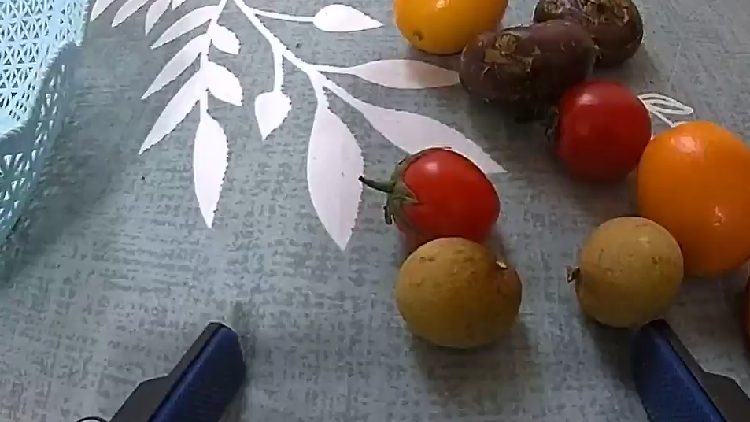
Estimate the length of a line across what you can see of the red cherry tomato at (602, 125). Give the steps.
Real span ~ 2.9 cm
Endpoints: (593, 180), (611, 82)
Span in pixels = sqrt((611 - 593)**2 + (180 - 82)**2) = 100 px
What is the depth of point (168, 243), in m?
0.128
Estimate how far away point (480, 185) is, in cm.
12.0
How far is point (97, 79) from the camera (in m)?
0.177
